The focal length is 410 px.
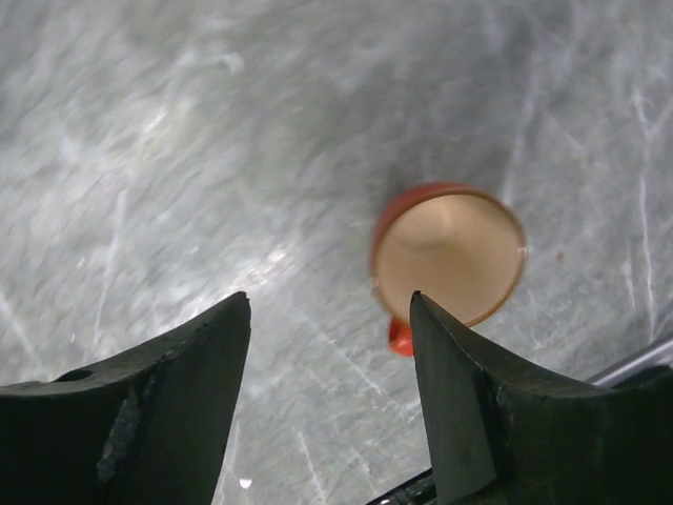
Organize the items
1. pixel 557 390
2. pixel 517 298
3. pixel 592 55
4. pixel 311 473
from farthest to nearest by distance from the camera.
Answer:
pixel 311 473, pixel 517 298, pixel 592 55, pixel 557 390

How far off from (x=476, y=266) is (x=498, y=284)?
0.013 meters

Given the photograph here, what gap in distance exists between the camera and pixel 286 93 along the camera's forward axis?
7.55 inches

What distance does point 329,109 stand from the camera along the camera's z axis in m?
0.196

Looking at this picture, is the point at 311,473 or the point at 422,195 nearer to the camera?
the point at 422,195

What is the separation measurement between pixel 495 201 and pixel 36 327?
0.246 m

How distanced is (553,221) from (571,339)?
0.274 ft

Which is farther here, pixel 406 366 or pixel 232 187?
pixel 406 366

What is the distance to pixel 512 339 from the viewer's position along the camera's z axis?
10.06 inches

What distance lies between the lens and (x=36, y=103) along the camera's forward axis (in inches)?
7.27

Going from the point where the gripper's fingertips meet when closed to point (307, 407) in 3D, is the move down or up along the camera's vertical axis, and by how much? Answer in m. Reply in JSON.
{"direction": "down", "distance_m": 0.081}

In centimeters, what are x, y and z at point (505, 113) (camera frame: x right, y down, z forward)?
(7.9, -6.8, 20.3)

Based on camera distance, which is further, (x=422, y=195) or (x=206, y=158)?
(x=206, y=158)

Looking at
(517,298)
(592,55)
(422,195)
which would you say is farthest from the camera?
(517,298)

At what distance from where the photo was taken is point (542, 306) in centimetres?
24.8

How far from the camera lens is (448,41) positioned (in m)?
0.189

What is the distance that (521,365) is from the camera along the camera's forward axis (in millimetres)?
83

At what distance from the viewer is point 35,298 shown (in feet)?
0.720

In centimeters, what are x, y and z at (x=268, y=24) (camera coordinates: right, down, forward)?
(-3.3, -9.9, 18.1)

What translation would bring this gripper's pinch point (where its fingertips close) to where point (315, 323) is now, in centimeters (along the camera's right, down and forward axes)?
(-1.1, 2.4, 9.0)

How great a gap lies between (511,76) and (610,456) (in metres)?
0.195

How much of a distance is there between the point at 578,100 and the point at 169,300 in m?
0.237

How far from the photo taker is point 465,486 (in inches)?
3.16

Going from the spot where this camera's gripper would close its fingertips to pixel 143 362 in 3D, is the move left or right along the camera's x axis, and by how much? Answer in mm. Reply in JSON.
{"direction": "left", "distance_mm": 36}

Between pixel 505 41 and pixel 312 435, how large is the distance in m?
0.252

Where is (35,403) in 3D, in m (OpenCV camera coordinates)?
(-0.036, 0.018, 0.047)

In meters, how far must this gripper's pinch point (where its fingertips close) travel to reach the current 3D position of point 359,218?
0.078
